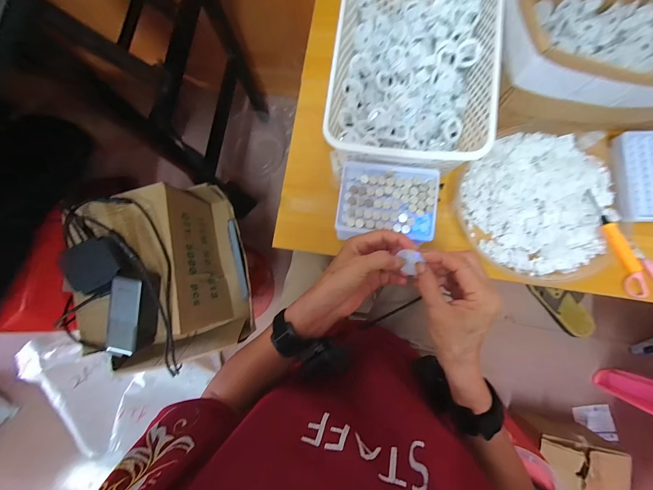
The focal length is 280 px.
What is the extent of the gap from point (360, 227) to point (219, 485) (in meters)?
0.289

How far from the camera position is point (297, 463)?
215 mm

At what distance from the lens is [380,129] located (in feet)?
1.293

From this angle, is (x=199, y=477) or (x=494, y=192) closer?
(x=199, y=477)

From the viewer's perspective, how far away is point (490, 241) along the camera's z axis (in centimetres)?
42.5

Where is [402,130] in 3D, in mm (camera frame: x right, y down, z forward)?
(110, -164, 398)

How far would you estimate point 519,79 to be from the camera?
13.63 inches

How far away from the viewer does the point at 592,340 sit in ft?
2.704

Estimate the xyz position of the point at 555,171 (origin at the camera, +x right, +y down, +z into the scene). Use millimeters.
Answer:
(336, -108, 407)

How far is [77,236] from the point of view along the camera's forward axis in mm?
464

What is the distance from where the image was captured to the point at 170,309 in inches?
18.16

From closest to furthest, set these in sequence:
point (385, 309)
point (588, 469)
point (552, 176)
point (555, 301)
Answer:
point (552, 176)
point (385, 309)
point (588, 469)
point (555, 301)

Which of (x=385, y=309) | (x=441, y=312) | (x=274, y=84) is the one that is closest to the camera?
(x=441, y=312)

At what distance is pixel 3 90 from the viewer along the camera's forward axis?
0.575 m

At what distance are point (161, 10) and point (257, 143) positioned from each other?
0.531 metres

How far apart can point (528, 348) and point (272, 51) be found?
1259 millimetres

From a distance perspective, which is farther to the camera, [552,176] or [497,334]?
[497,334]

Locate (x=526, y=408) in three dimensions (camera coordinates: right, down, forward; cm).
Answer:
(59.4, 48.6, 82.2)

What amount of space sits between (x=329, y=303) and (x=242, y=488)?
0.525 ft

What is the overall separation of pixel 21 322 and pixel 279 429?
595mm

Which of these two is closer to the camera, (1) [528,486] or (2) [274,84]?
(1) [528,486]

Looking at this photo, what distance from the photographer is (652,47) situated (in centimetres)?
41.3

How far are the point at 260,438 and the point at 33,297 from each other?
1.882 feet
